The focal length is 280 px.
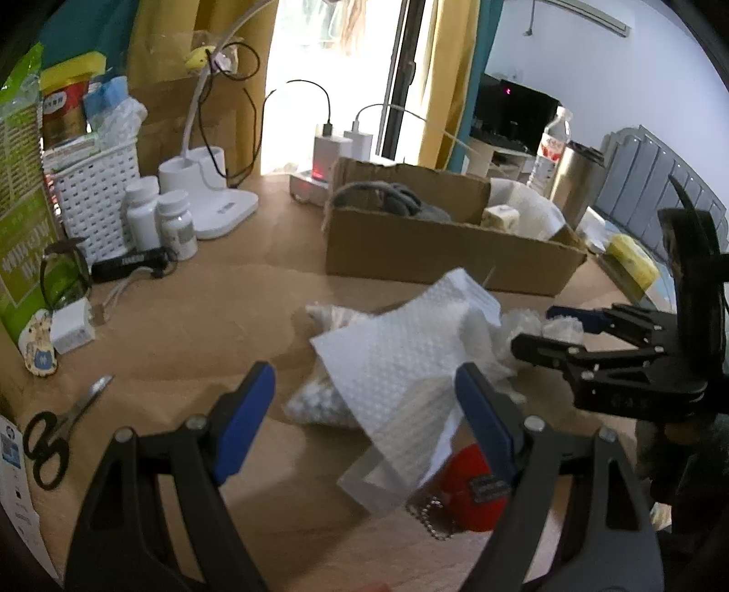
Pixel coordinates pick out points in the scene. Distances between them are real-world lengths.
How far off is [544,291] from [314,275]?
0.775 feet

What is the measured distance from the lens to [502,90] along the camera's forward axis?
4.329ft

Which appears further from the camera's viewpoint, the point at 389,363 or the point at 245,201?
the point at 245,201

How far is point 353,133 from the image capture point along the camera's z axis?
1.170 ft

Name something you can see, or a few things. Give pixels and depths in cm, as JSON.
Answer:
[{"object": "white embossed paper towel sheet", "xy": [410, 364], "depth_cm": 13.1}]

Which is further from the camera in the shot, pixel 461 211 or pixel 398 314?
pixel 461 211

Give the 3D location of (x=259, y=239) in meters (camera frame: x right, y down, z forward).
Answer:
(-0.103, -0.055, 0.265)

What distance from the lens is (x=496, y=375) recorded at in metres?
0.156

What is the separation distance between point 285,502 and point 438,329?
0.122 meters

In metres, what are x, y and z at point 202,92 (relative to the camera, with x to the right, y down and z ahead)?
(-0.184, -0.232, 0.218)

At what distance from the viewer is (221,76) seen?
218mm

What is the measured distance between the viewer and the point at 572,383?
11.1 cm

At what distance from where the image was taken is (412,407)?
11.4 cm

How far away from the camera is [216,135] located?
0.948 feet

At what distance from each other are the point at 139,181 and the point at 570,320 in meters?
0.382

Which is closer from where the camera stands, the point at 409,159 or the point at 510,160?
the point at 409,159

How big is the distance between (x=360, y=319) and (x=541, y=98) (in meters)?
1.999

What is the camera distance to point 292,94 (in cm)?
143.0
